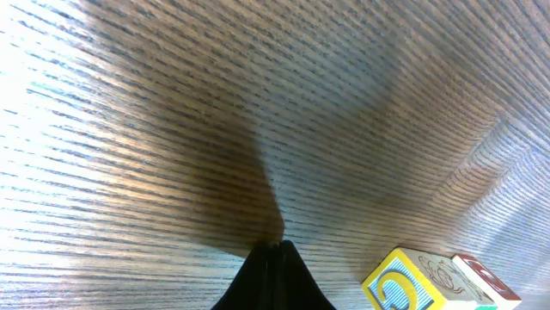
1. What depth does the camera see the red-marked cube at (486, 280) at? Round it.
About 6 in.
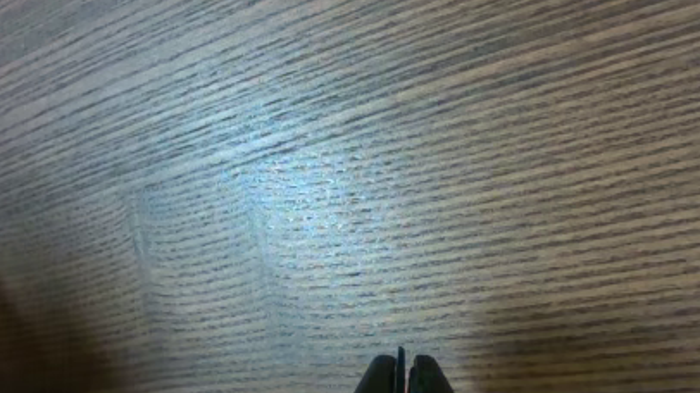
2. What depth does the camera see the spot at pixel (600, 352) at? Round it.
About 4 in.
